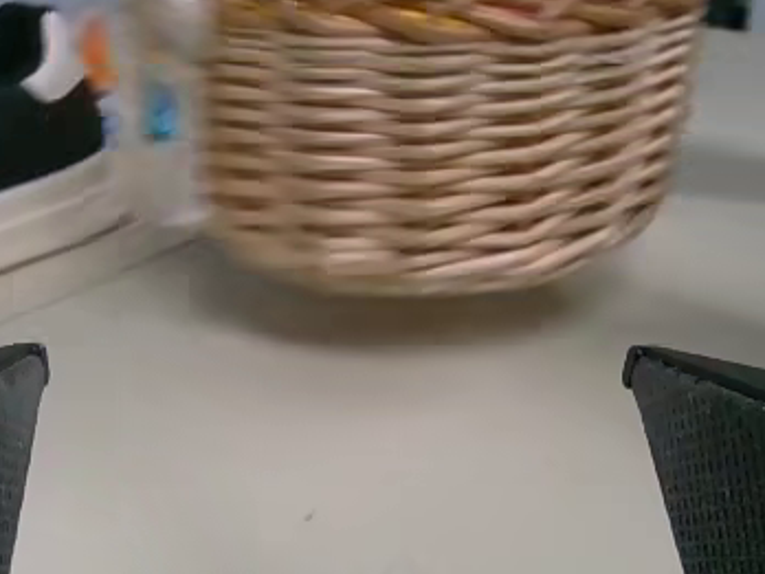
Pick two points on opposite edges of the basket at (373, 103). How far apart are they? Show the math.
True span ≈ 16.7 cm
Opposite edges: (199, 131), (694, 52)
Apparent span = sqrt((694 - 199)^2 + (131 - 52)^2) = 501 px
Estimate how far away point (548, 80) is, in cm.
25.8
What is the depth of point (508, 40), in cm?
24.9
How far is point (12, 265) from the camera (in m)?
0.398
